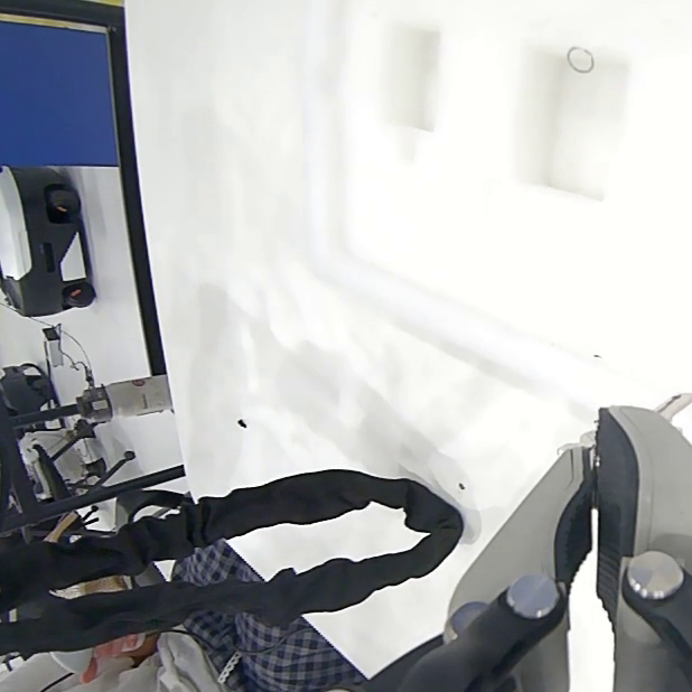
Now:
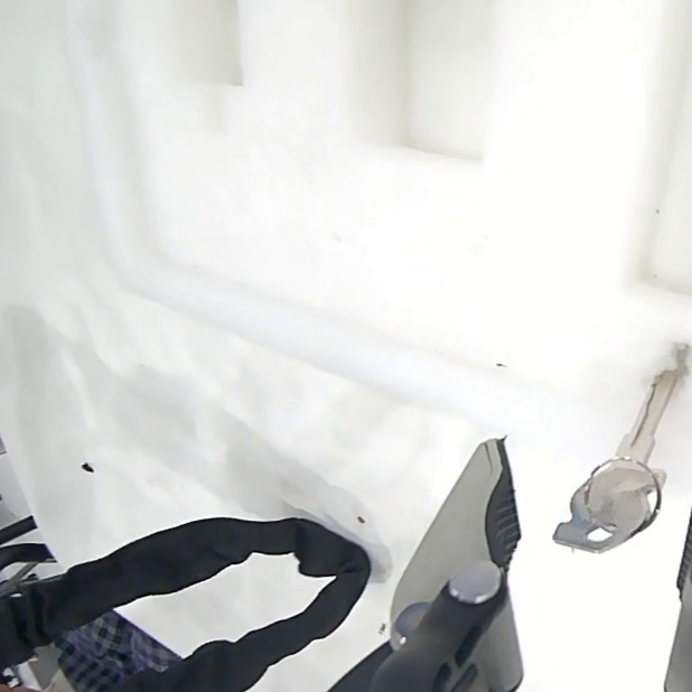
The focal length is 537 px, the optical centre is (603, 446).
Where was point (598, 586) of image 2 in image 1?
hidden
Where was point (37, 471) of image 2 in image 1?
[195, 425]
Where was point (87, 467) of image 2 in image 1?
[242, 423]
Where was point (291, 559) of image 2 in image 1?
[400, 513]
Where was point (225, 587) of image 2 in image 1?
[335, 534]
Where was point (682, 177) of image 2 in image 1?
out of view
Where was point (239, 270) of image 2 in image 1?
[406, 268]
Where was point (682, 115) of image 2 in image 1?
out of view
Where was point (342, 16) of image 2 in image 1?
[513, 86]
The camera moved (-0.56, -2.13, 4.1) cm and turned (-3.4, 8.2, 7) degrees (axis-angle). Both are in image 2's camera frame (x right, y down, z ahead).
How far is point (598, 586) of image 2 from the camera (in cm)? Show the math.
In image 1: hidden, so can't triangulate
Depth by eye ≈ 25.0 cm
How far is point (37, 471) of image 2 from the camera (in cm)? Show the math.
In image 1: (195, 425)
Lens distortion: too large to triangulate
Depth by eye ≈ 48.5 cm
